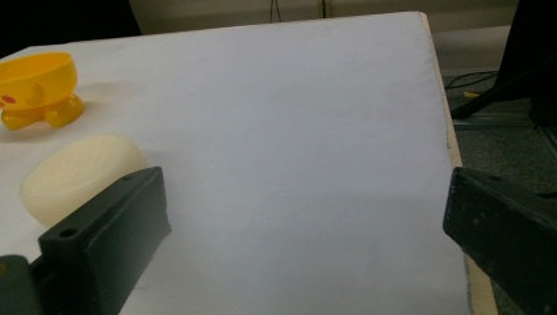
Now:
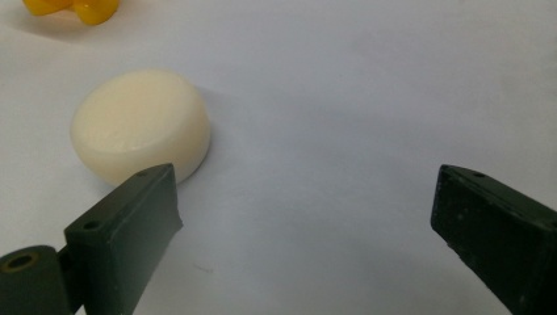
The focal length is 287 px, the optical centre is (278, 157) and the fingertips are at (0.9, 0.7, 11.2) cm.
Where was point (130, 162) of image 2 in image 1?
[71, 198]
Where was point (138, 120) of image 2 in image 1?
[81, 167]
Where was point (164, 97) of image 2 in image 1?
[105, 148]
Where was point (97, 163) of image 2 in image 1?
[41, 207]
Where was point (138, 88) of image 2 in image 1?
[84, 147]
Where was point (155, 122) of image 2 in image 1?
[95, 165]
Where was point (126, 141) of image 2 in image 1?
[68, 183]
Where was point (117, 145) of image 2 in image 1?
[60, 187]
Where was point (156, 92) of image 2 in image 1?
[99, 146]
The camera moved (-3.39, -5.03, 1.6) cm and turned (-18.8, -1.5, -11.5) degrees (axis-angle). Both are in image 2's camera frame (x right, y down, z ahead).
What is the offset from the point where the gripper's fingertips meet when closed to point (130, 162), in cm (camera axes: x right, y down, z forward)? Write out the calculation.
In image 1: (71, 198)
Lens distortion: small
Corrected for the turn = (71, 198) rotated by (18.8, 1.5, 11.5) degrees = (82, 61)
Shift in y = 61 - 162 = -101 px
Pixels from centre = 61 - 157 = -96 px
Depth = (focal length * move down - pixels from centre * move ahead) / shift = (287 * (-5.03) - (-96) * 1.6) / (-101) = (-1443.61 - (-153.6)) / (-101) = -1290.01 / (-101) = 12.8 cm
Right of the camera = (x - centre x) * depth / focal length = (130 - 278) * 12.8 / 287 = -6.6 cm
Down from the camera = (y - centre y) * depth / focal length = (162 - 157) * 12.8 / 287 = 0.2 cm
Offset = (right, down, depth) - fingertips = (-6.6, 0.2, 12.8) - (0.9, 0.7, 11.2) = (-7.5, -0.5, 1.6) cm
Between the fingers? no
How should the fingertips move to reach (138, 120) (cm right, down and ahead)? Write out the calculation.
In image 1: (81, 167)
Lens distortion: small
Corrected for the turn = (81, 167) rotated by (18.8, 1.5, 11.5) degrees = (91, 30)
Shift in y = 30 - 120 = -90 px
Pixels from centre = 30 - 157 = -127 px
Depth = (focal length * move down - pixels from centre * move ahead) / shift = (287 * (-5.03) - (-127) * 1.6) / (-90) = (-1443.61 - (-203.2)) / (-90) = -1240.41 / (-90) = 13.8 cm
Right of the camera = (x - centre x) * depth / focal length = (138 - 278) * 13.8 / 287 = -6.7 cm
Down from the camera = (y - centre y) * depth / focal length = (120 - 157) * 13.8 / 287 = -1.8 cm
Offset = (right, down, depth) - fingertips = (-6.7, -1.8, 13.8) - (0.9, 0.7, 11.2) = (-7.6, -2.5, 2.6) cm
Between the fingers? no
